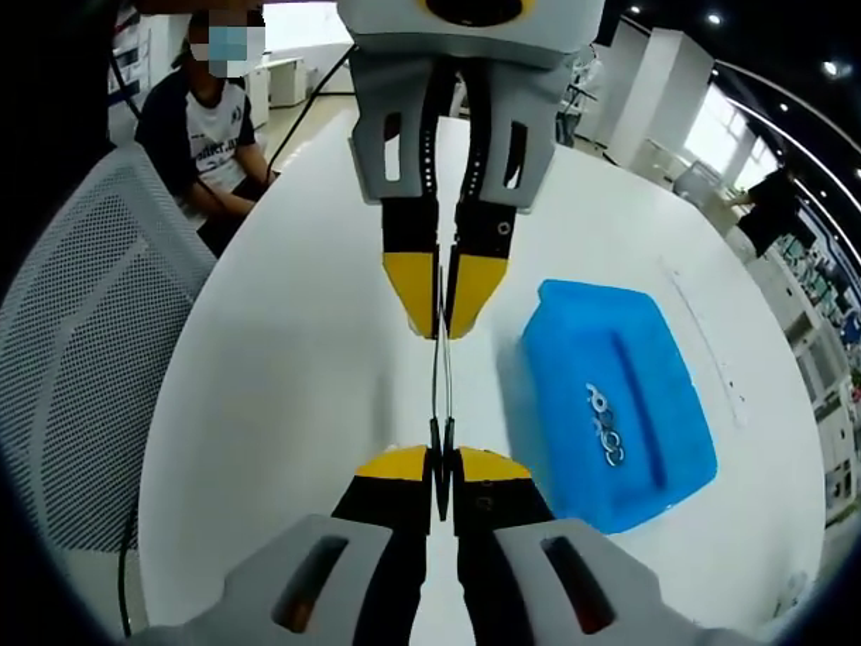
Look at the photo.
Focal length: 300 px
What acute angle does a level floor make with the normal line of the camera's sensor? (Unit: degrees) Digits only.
53
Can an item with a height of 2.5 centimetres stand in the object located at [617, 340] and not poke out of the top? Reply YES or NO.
YES
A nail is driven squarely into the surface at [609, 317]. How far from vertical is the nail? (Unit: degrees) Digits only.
86
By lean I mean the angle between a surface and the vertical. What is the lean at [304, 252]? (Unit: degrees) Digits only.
90
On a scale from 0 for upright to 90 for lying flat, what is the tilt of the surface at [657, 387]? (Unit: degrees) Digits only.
6
